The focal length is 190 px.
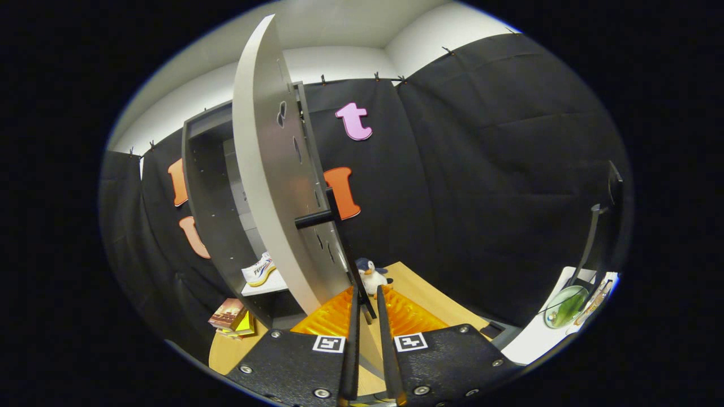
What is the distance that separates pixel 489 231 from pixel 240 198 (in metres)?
1.17

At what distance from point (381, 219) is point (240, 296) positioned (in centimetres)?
83.2

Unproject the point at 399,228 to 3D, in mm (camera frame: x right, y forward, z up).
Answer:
(186, 1085, -117)

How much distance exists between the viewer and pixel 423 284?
62.4 cm

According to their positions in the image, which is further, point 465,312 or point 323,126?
point 323,126

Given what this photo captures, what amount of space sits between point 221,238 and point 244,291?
8.17 inches

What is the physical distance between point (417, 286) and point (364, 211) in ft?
1.80

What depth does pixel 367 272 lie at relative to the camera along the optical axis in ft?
2.08

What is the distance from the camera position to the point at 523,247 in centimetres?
62.5

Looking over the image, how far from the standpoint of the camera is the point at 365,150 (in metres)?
0.96

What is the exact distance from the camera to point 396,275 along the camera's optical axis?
2.310 feet

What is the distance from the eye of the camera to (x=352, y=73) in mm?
1050

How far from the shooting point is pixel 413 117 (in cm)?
95.1

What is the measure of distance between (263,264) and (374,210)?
0.67 metres

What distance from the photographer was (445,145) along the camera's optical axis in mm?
858

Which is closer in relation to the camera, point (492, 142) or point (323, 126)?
point (492, 142)

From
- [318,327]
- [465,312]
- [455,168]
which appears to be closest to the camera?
[318,327]

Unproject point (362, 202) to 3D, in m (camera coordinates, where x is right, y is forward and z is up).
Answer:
(-0.026, 1.003, 0.055)

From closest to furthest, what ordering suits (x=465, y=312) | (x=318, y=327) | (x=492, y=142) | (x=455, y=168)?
1. (x=318, y=327)
2. (x=465, y=312)
3. (x=492, y=142)
4. (x=455, y=168)

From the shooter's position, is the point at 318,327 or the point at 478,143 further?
the point at 478,143

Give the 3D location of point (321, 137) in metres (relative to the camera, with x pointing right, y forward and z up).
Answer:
(-0.240, 0.874, 0.441)

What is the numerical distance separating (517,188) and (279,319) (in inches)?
44.27

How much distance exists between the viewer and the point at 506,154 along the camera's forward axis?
1.938 feet
